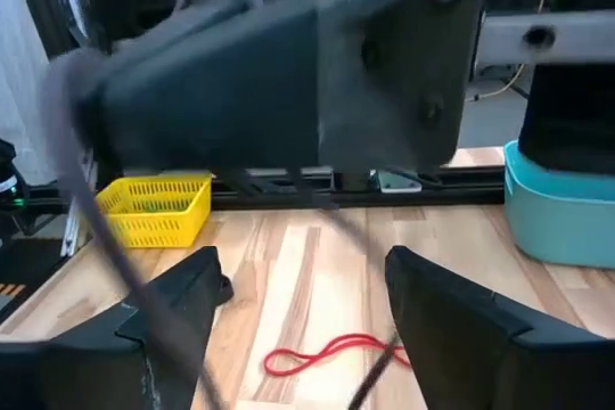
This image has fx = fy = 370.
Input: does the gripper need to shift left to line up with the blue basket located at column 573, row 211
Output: No
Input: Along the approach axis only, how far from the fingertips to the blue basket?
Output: The blue basket is 0.193 m ahead.
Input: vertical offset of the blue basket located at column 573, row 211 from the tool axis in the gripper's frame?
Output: It's 0.061 m down in the gripper's frame.
